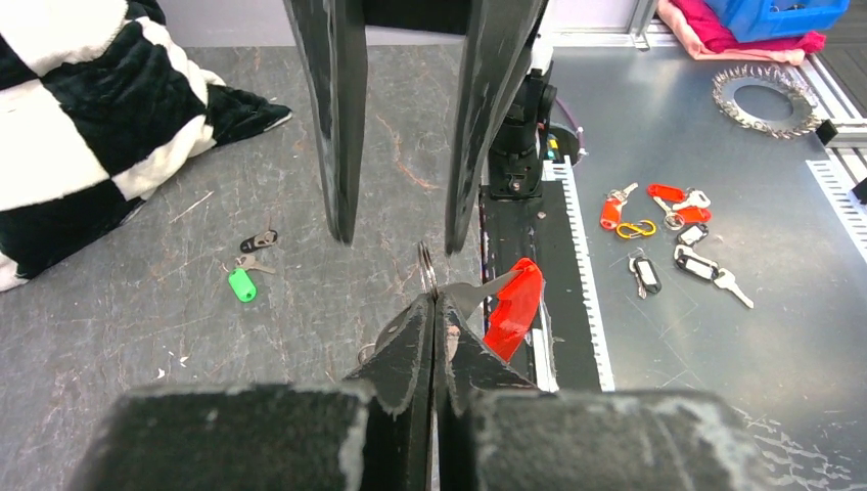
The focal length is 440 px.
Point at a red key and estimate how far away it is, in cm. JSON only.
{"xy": [670, 193], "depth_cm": 59.1}
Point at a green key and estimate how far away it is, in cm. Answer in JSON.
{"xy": [239, 278], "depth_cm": 52.8}
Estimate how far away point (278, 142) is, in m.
0.660
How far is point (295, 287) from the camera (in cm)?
52.6
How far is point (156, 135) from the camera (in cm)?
55.1
